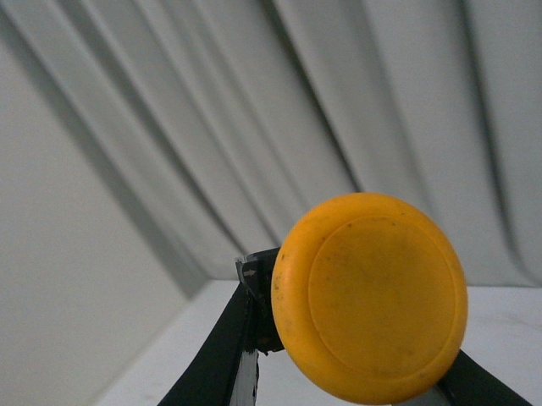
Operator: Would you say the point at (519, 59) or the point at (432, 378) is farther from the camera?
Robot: The point at (519, 59)
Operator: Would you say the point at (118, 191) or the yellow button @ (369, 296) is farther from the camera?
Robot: The point at (118, 191)
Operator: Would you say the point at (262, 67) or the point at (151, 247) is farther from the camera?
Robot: The point at (151, 247)
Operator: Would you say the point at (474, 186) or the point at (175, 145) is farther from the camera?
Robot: The point at (175, 145)
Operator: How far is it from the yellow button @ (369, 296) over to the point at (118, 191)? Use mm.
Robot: About 829 mm
